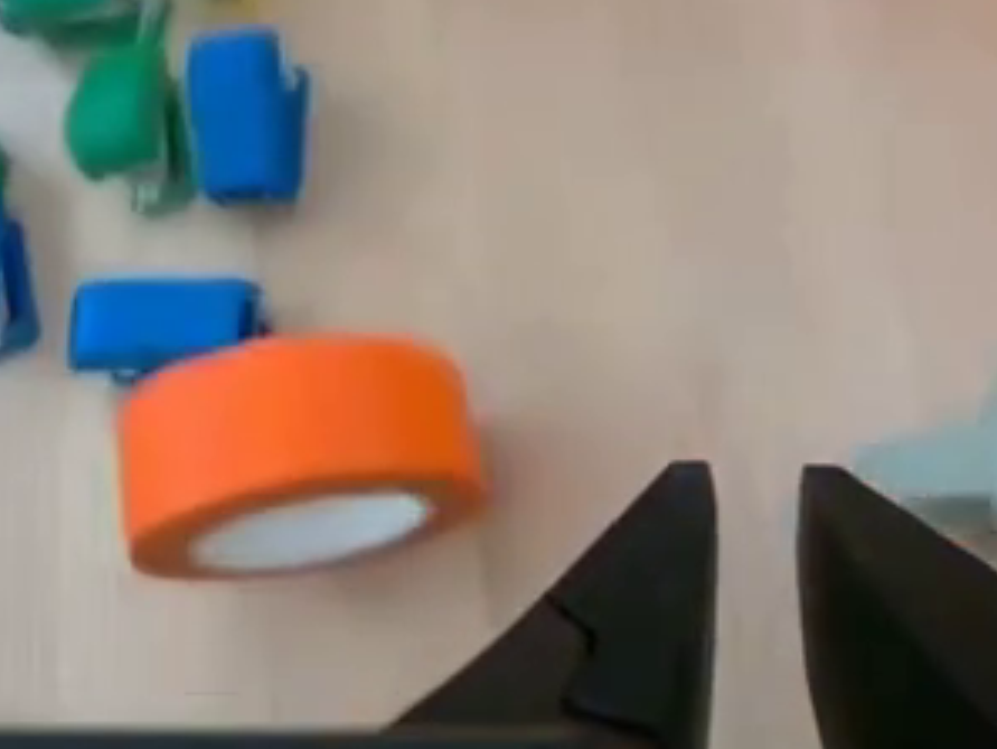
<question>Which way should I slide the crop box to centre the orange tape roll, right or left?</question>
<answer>left</answer>
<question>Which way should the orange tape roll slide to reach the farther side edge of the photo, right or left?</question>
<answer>right</answer>
